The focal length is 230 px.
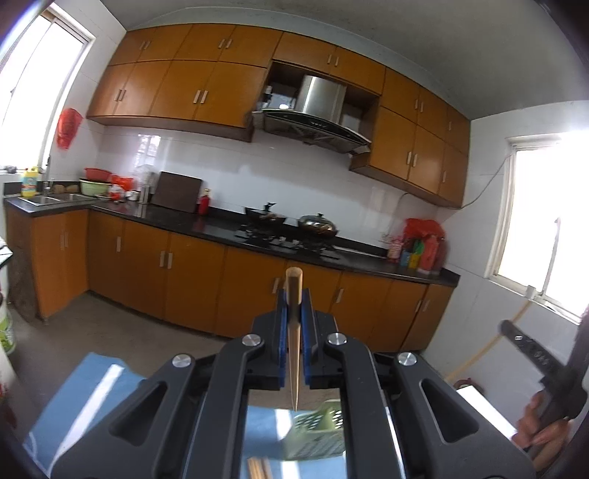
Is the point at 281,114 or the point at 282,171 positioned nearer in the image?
the point at 281,114

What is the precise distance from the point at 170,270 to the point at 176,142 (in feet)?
3.842

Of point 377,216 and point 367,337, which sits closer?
point 367,337

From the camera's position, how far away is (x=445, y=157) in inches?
64.80

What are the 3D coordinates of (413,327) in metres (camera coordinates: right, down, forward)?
(1.042, 0.756, 1.674)

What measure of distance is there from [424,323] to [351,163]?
158.8 cm

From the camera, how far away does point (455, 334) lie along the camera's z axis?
1498 mm

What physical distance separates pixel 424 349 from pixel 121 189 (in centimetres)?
323.5

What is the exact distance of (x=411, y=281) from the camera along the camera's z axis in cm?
157.8

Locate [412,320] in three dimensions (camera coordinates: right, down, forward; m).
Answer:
(1.009, 0.683, 1.657)

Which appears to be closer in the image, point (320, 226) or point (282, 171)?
point (320, 226)

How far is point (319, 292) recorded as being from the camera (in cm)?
149.0

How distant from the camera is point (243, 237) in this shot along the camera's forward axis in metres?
1.467

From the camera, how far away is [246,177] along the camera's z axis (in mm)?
1848

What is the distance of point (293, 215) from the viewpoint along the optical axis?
6.425 feet

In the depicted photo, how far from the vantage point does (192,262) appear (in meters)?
1.342

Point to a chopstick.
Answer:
[293, 332]

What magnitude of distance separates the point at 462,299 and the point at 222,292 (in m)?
1.972
